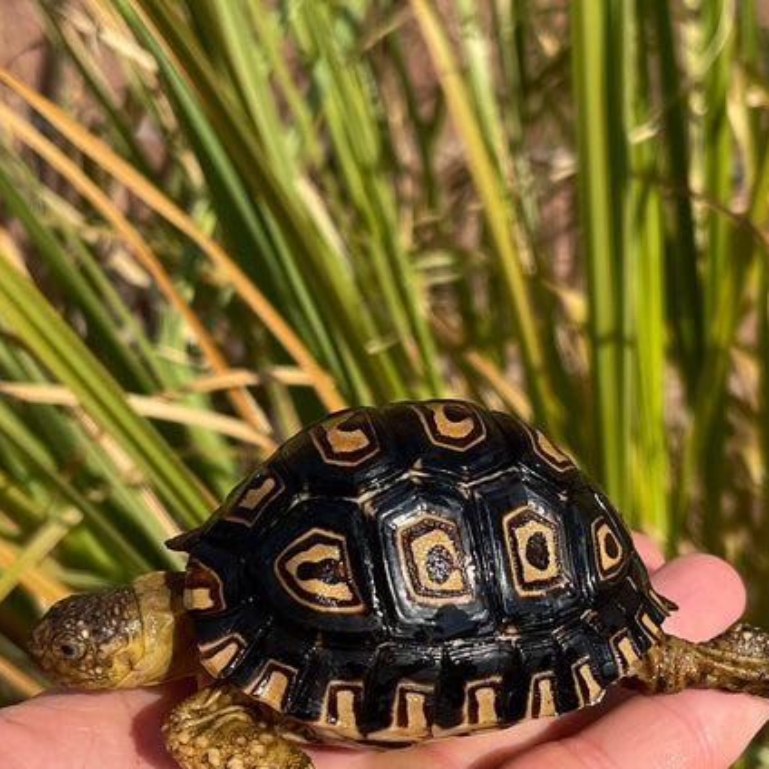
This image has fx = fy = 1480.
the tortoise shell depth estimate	160 millimetres
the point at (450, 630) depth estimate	161 millimetres
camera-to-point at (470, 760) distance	174 millimetres
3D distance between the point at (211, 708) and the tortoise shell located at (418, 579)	27 millimetres
